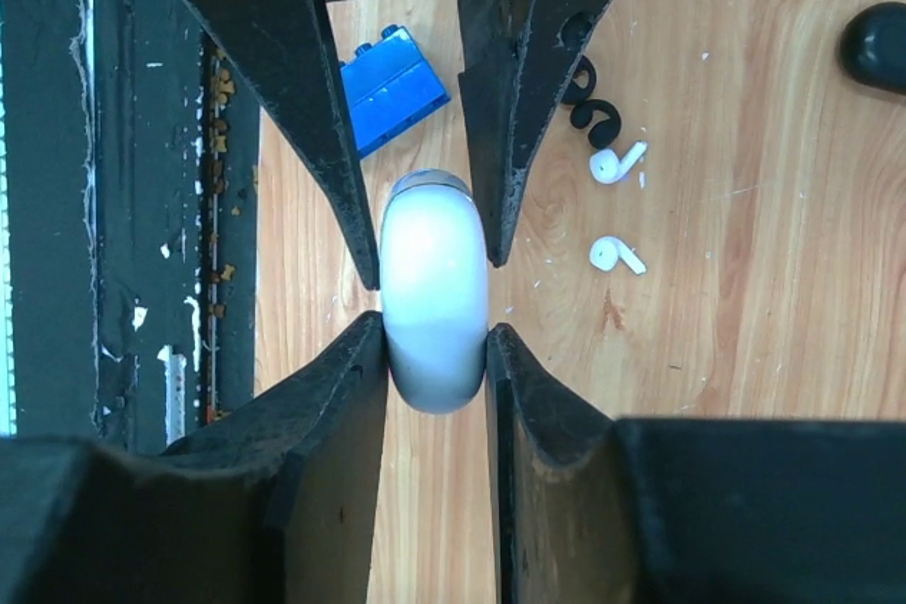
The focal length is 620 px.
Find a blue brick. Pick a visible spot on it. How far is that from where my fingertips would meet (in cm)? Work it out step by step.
Where the fingertips would meet: pixel (436, 331), depth ≈ 14.9 cm
Blue brick: pixel (393, 86), depth ≈ 30.1 cm
Forward = object depth - fingertip depth = 30.1 - 14.9 = 15.2 cm
Right of the fingertips ≈ -2.7 cm
Down from the fingertips ≈ -10.1 cm
Distance = √(forward² + right² + down²) = √(15.2² + (-2.7)² + (-10.1)²) = 18.4 cm
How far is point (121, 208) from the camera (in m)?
0.354
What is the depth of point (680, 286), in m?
0.334
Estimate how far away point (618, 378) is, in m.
0.345
